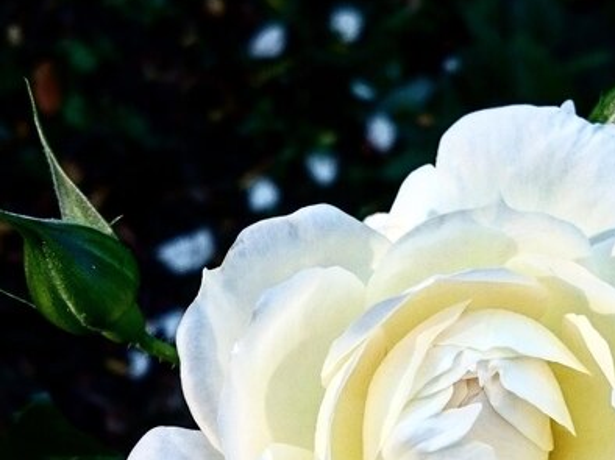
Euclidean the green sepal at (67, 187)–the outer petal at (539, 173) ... 0.063m
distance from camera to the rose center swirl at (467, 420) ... 0.221m
